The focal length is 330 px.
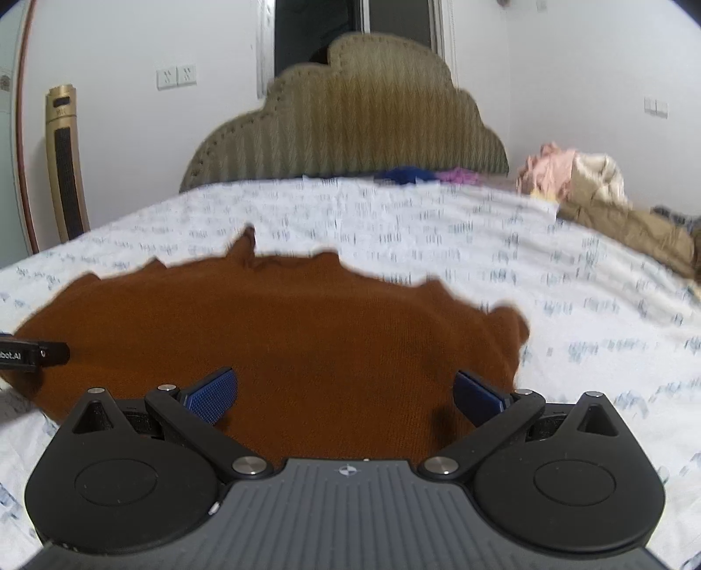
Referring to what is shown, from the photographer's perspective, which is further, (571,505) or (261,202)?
(261,202)

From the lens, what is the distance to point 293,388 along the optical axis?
18.3 centimetres

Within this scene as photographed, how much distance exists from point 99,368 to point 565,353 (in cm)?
35.7

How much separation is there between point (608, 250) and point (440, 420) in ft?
1.334

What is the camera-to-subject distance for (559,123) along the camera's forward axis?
1671 millimetres

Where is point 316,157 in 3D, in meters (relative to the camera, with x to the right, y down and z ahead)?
(-0.138, -0.640, 1.436)

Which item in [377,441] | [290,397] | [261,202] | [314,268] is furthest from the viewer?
[261,202]

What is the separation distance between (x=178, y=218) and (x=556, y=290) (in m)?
0.631

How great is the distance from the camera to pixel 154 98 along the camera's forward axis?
100.5 centimetres

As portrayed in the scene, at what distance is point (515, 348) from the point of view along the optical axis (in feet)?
0.627

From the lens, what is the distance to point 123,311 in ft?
0.809

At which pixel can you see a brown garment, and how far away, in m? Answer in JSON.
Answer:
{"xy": [272, 342], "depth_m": 0.215}

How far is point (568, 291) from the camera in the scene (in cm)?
29.6

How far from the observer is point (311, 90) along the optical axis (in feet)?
4.216

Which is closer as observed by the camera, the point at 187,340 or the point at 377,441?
the point at 377,441

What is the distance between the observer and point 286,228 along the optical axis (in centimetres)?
50.8

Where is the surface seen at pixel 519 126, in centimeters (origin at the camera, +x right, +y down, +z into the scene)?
(129.8, -125.0, 195.8)

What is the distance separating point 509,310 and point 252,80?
146.7 cm
